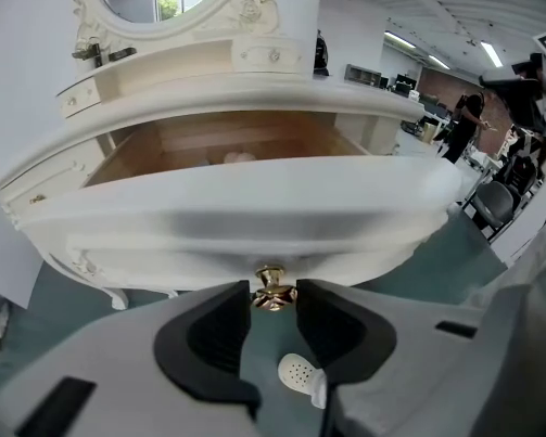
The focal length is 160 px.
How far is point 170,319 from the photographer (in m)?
0.06

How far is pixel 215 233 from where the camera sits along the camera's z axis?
0.322ft

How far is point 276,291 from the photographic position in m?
0.11

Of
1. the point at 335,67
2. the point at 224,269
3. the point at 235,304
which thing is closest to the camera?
the point at 235,304

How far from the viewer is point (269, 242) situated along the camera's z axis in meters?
0.10

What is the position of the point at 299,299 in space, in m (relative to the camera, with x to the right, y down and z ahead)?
(0.018, 0.058, 0.111)

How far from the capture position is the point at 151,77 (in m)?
0.30

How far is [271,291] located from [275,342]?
0.62 m

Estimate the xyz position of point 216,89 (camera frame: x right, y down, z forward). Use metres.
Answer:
(-0.057, -0.127, 0.129)

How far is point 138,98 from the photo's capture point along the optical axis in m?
0.12

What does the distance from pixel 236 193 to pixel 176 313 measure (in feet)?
0.23

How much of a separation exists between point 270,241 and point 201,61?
491mm

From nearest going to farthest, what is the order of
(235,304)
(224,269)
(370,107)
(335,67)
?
(235,304)
(224,269)
(370,107)
(335,67)

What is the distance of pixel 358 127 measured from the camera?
0.22 m

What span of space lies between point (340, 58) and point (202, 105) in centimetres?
384.2

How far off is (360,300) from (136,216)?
0.14m

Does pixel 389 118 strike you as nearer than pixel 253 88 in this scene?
No

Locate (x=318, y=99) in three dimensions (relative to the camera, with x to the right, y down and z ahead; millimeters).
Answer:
(48, -125, 142)

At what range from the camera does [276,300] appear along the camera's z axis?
0.363 ft

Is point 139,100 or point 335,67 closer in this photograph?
point 139,100

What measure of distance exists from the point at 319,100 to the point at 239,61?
0.893 feet

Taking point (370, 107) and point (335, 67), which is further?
point (335, 67)

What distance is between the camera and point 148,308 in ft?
0.22
